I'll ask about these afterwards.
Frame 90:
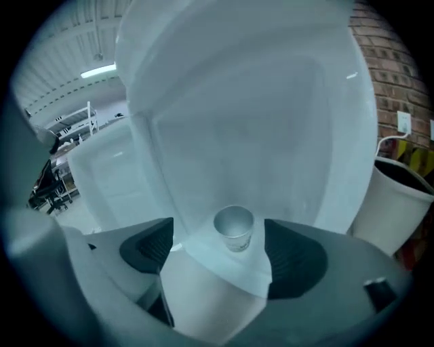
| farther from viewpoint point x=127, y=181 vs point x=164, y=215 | Point x=164, y=215 |
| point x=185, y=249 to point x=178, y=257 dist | 3.4 centimetres |
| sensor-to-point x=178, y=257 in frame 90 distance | 21.6 centimetres |
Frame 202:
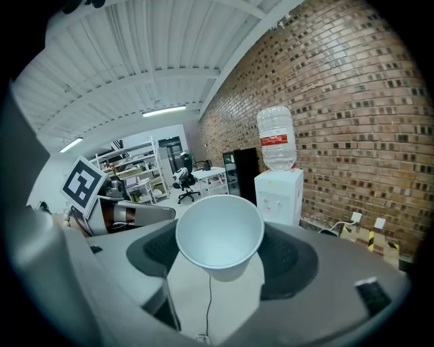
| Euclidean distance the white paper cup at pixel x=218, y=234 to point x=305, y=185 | 121.0 centimetres |
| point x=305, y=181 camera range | 88.1 centimetres |
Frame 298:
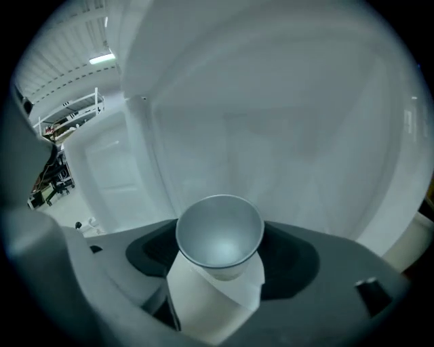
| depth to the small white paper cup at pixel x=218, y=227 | 9.6 centimetres |
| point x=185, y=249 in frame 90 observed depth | 22.1 centimetres |
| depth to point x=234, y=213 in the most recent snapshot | 9.8 centimetres |
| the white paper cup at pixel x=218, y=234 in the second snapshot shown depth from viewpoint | 9.6 centimetres |
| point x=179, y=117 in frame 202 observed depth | 314.8 centimetres |
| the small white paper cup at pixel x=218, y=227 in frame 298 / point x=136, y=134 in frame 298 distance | 18.5 centimetres |
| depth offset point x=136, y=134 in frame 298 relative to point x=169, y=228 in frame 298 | 7.0 centimetres |
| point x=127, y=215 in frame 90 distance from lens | 20.9 centimetres |
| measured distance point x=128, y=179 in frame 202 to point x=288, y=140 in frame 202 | 336.7 centimetres |
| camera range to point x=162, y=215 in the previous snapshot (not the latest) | 14.6 centimetres |
